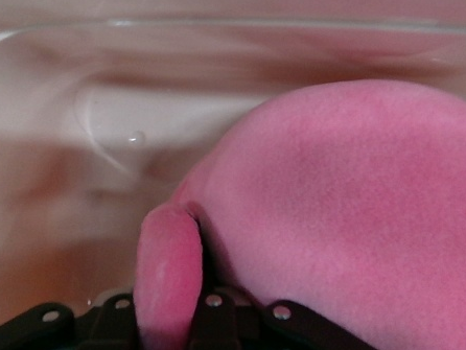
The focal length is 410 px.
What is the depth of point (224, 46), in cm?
15.1
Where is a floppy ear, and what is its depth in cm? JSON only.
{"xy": [167, 287], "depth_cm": 10.7}
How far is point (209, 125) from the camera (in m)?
0.22
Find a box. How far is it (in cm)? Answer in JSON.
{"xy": [61, 61], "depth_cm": 18.4}
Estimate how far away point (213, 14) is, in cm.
11.6
